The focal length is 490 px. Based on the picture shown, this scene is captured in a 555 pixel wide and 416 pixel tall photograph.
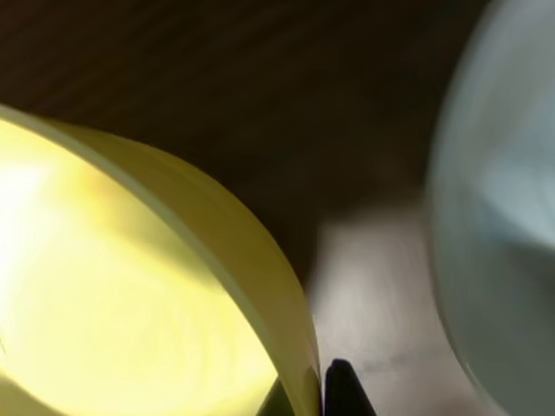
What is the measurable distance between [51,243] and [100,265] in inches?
0.60

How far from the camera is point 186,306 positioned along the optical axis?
0.138 meters

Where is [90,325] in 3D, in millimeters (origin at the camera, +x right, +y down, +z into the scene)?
(-54, 34, 144)

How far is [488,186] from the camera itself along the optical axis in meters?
0.117

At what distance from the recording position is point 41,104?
13.0cm

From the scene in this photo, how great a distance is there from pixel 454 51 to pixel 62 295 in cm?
12.4

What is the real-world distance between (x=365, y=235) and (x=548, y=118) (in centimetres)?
5.2

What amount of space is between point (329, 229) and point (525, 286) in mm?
54

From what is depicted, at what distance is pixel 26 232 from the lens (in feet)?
0.462

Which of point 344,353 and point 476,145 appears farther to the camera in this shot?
point 344,353

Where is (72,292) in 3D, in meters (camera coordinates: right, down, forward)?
(-0.059, 0.024, 0.143)

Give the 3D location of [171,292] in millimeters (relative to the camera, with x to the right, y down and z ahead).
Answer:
(-29, 24, 138)

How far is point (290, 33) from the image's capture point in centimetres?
11.4

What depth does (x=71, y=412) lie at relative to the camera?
149 mm

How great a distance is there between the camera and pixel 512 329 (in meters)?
0.128

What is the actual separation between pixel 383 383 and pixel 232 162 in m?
0.078

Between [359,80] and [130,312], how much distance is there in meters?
0.090

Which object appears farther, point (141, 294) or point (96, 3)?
point (141, 294)

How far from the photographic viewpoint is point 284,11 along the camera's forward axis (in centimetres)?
11.3

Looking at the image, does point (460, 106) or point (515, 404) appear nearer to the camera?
point (460, 106)

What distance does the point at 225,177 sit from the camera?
12.8cm
